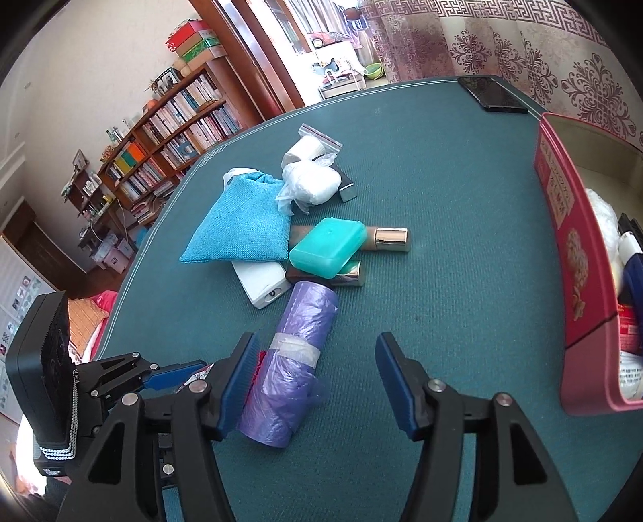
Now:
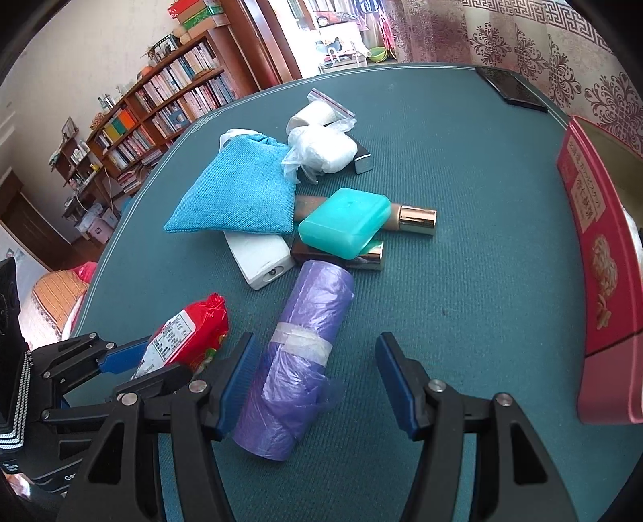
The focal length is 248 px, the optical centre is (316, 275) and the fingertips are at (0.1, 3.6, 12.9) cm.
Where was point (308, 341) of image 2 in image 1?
[298, 347]
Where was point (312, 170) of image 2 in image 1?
[303, 203]
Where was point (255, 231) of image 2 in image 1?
[256, 260]
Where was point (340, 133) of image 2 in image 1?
[325, 167]
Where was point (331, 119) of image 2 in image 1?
[320, 152]
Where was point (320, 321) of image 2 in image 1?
[307, 331]
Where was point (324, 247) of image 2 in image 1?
[310, 270]
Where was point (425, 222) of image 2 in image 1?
[398, 241]
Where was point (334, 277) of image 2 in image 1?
[318, 295]
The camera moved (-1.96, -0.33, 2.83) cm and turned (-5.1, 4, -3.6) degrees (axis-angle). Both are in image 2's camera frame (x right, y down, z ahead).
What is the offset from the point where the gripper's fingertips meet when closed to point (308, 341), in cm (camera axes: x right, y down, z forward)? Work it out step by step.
Same point in image 1: (298, 347)
Lens distortion: small
With the camera's turn undone = (298, 347) rotated by (5.1, -4, 3.6) degrees = (277, 322)
Disparity in x = 277 - 308 = -31 px
Pixels from centre = 277 - 316 = -39 px
Depth = (focal length * move right - pixels from centre * move ahead) / disparity = (248 * (-1.96) - (-39) * 2.83) / (-31) = (-486.08 - (-110.37)) / (-31) = -375.71 / (-31) = 12.1 cm
Right of the camera = (x - centre x) * depth / focal length = (308 - 316) * 12.1 / 248 = -0.4 cm
Down from the camera = (y - centre y) * depth / focal length = (341 - 275) * 12.1 / 248 = 3.2 cm
Offset = (right, down, depth) - fingertips = (-0.4, 3.2, 12.1) - (0.1, 3.6, 12.9) = (-0.5, -0.4, -0.8) cm
Between the fingers? yes
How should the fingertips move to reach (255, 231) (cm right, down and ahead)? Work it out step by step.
Same point in image 1: (256, 260)
Lens distortion: too large to triangulate
Estimated depth ~ 17.2 cm
Right of the camera ~ -4.4 cm
Down from the camera ~ -3.1 cm
Offset = (right, down, depth) - fingertips = (-4.4, -3.1, 17.2) - (0.1, 3.6, 12.9) = (-4.5, -6.7, 4.3) cm
Between the fingers? no
